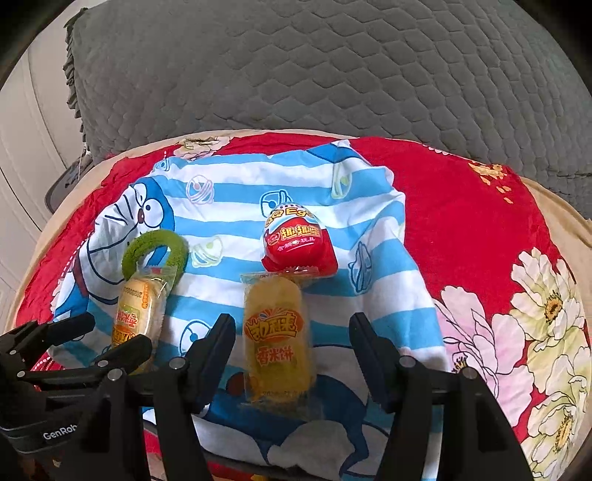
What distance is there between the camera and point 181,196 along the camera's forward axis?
0.227m

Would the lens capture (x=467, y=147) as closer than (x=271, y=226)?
No

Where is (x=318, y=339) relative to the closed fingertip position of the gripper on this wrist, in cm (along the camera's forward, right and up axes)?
(2.3, 1.5, -2.1)

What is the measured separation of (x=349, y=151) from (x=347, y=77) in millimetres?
276

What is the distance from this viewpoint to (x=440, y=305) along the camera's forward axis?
0.492 feet

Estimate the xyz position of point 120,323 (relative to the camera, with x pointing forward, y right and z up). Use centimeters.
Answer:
(13.1, -13.4, -5.0)

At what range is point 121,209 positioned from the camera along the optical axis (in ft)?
0.685

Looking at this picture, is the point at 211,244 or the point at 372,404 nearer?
the point at 372,404

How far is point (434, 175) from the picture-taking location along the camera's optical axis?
0.772ft

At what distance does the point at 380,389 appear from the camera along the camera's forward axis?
0.069 metres

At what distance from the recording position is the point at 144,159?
33.6 centimetres

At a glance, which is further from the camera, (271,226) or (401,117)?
(401,117)

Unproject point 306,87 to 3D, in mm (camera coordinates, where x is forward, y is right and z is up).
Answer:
(329, 22, 311)

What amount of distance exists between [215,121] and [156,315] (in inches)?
16.43

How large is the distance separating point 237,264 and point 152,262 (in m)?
0.103

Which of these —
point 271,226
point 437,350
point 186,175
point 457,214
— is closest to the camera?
point 437,350

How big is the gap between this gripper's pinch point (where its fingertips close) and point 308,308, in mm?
39

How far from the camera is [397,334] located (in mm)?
111

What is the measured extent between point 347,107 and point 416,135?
0.148m

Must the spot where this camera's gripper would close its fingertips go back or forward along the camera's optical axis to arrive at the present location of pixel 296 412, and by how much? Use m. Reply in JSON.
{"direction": "back", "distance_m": 0.023}

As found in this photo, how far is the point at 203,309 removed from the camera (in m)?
0.173

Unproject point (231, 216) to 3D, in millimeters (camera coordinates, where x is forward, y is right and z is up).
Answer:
(227, -65, 43)

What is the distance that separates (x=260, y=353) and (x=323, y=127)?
40.8 centimetres

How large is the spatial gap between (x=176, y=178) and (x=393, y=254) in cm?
23.4

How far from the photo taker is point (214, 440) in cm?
9.5

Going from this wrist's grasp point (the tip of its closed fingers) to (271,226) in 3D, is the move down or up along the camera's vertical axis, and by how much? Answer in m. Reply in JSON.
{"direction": "up", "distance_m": 0.059}

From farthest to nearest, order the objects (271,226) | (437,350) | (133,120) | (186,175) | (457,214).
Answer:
(133,120) → (186,175) → (457,214) → (271,226) → (437,350)
